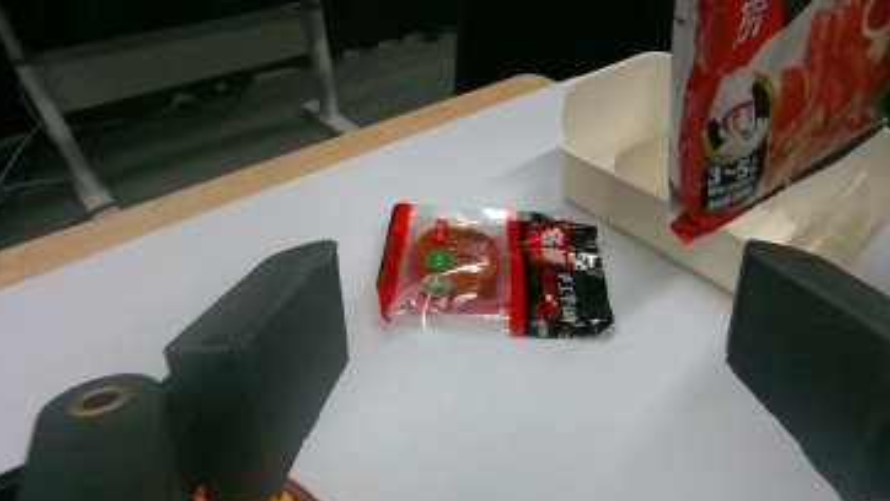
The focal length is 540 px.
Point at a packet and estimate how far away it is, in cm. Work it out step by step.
Position in the image: (475, 264)
Edges: (381, 260), (604, 281)
Size in the image = √((604 − 381)² + (281 − 260)²) = 224 px
Actual size ≈ 15.2 cm
Depth = focal length × actual size / size in the image = 540 × 15.2 / 224 = 36.6 cm
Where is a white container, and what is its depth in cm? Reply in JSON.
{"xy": [822, 217], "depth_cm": 36.1}
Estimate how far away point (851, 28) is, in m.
0.25
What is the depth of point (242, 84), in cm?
201.0
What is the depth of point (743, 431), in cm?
29.8
